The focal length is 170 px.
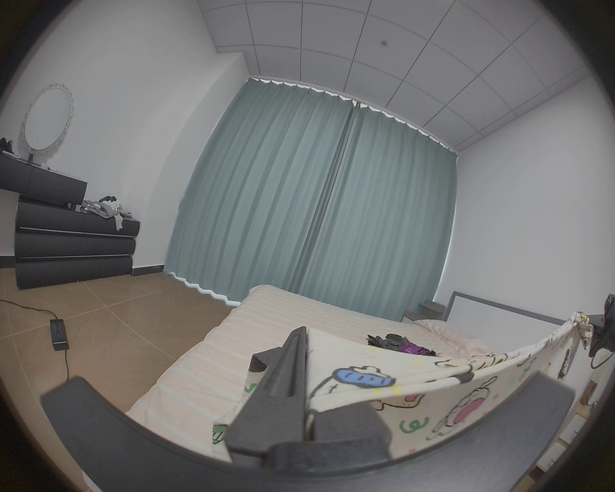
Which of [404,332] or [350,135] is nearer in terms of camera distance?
[404,332]

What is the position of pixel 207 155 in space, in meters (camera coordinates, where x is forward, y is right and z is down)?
(1.651, -1.192, -1.086)

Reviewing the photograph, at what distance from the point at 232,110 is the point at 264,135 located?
26.31 inches

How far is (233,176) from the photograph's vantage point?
1673 mm

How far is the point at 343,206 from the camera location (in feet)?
5.576

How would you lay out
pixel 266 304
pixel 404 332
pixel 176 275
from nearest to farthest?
pixel 266 304
pixel 404 332
pixel 176 275

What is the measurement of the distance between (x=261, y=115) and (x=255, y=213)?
1.266 metres

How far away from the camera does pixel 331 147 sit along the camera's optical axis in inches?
67.04

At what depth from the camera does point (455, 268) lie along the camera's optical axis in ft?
5.075

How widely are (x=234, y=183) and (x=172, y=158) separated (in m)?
0.724

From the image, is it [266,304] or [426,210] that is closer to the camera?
[266,304]

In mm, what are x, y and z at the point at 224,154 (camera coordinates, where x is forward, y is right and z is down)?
(1666, -963, -1062)

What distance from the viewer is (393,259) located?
172.2 centimetres

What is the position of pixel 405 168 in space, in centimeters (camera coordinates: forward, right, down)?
(174.4, 121.7, -95.5)

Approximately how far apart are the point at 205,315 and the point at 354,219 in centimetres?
170.8

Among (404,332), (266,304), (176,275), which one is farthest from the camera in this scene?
(176,275)

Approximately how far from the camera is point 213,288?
5.489 feet

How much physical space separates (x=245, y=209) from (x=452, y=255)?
2.515 m

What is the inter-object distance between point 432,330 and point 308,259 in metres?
1.391

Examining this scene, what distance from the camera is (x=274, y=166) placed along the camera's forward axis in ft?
5.529

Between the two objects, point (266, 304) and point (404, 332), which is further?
point (404, 332)

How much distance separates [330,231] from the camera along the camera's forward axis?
1690 mm

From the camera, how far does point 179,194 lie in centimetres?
155.2
